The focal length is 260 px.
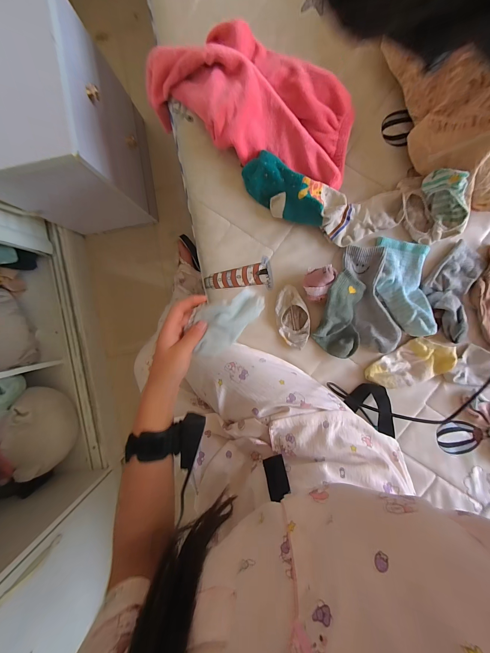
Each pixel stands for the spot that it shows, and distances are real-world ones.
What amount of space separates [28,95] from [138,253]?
638 millimetres

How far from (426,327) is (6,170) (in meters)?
1.02

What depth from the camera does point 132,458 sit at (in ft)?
1.03

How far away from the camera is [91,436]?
0.92 metres

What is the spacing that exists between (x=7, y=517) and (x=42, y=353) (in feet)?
1.60

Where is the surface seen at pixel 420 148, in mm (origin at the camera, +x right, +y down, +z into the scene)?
(309, -314, 453)

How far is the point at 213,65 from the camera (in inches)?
18.21

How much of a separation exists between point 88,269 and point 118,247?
6.95 inches

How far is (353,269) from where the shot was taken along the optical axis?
0.50m

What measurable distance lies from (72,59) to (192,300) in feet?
2.21

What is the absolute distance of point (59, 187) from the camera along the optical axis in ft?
2.57

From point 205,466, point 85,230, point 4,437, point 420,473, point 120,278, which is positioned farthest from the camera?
point 120,278

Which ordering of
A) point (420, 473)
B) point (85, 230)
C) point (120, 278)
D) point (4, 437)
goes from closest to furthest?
point (420, 473), point (4, 437), point (85, 230), point (120, 278)

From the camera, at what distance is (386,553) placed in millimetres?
182

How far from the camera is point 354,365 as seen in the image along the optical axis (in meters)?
0.52

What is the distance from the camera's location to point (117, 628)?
0.23 meters

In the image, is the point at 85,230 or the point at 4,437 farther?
the point at 85,230

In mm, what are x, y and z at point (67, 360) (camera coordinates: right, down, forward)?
(-623, 118, 901)

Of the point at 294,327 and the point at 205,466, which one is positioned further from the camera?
the point at 294,327

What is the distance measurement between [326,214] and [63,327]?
925 millimetres

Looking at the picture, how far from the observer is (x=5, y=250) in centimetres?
78.7

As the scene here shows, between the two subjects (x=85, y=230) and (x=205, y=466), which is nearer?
(x=205, y=466)

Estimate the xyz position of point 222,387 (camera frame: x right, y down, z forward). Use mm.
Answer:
(-39, 107, 449)
